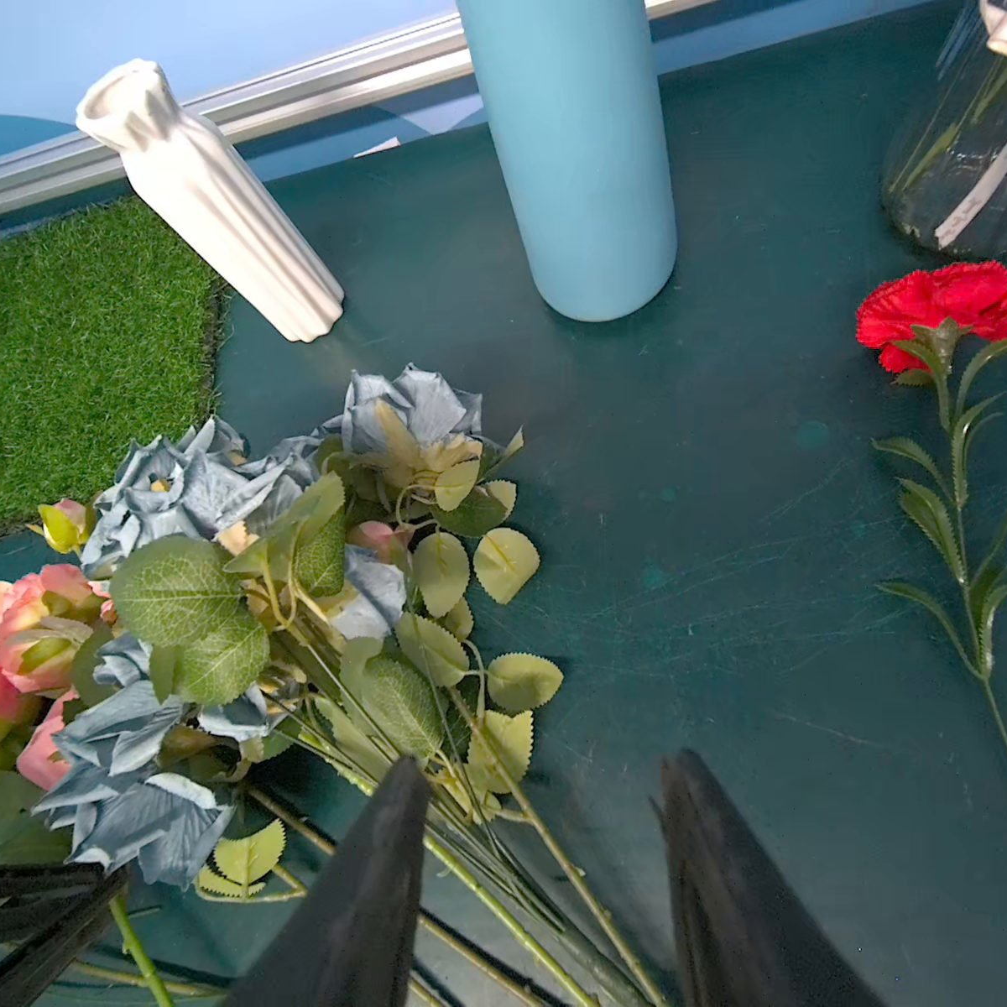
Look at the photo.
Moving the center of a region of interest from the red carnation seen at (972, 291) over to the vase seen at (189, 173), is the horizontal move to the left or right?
Left
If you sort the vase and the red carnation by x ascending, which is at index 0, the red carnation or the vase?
The vase
